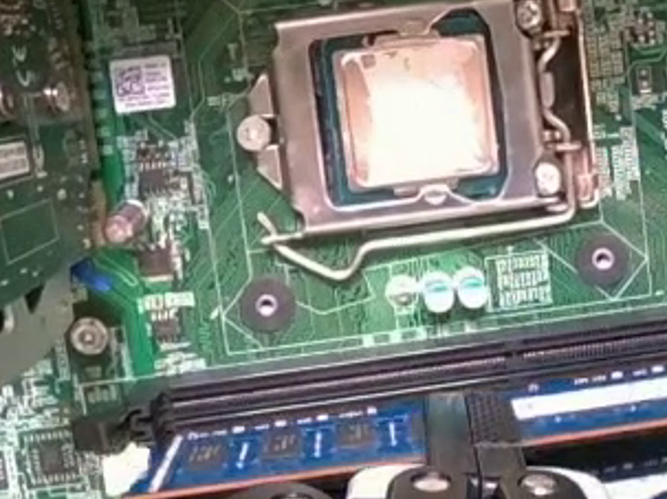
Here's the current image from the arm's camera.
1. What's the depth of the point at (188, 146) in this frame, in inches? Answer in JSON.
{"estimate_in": 7.4}
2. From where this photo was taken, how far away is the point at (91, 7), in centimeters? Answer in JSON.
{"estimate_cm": 18.4}
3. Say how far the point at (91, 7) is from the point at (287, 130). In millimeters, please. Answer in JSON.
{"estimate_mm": 50}
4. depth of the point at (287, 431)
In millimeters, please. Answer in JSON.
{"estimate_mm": 186}
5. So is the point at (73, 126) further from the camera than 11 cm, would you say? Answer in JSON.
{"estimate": true}
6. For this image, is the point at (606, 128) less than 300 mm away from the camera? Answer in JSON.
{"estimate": true}
